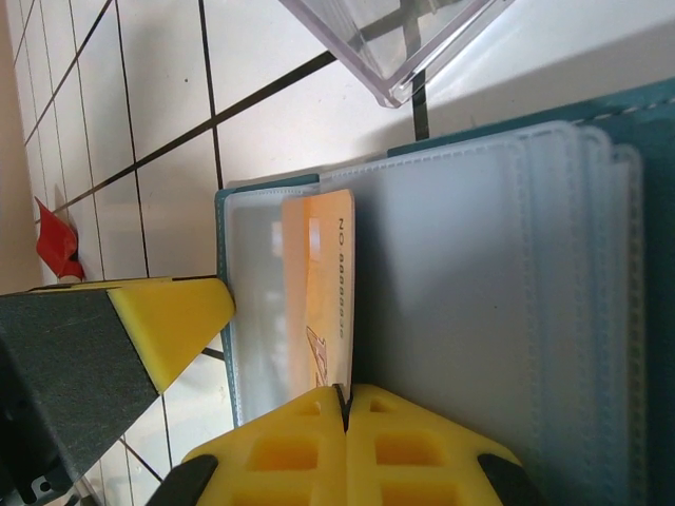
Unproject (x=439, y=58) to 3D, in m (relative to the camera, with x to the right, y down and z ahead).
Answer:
(0.023, -0.045, 0.093)

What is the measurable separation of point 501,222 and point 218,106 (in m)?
0.13

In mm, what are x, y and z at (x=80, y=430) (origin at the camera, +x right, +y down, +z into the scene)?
(-74, 50, 119)

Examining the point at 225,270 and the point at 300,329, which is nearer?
the point at 300,329

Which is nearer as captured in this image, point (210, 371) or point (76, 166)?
point (210, 371)

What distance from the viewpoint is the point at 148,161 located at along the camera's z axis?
229 millimetres

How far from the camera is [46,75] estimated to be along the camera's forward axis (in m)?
0.39

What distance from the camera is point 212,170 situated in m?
0.17

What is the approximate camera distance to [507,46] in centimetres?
8.2

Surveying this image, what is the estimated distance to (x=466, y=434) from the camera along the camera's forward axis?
0.07 meters

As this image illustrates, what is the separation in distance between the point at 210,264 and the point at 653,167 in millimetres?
163

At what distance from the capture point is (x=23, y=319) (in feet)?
0.38

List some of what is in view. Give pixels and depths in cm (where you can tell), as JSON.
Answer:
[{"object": "tan card", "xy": [322, 274], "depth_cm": 9.7}, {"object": "clear sleeves", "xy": [454, 307]}]

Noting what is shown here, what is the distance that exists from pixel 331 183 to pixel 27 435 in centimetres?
11.4

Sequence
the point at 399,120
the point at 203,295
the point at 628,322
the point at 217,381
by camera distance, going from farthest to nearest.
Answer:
the point at 217,381, the point at 203,295, the point at 399,120, the point at 628,322

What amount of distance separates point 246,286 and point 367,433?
0.09m

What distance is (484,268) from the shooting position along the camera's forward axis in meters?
0.07

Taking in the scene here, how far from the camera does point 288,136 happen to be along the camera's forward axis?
0.14 meters
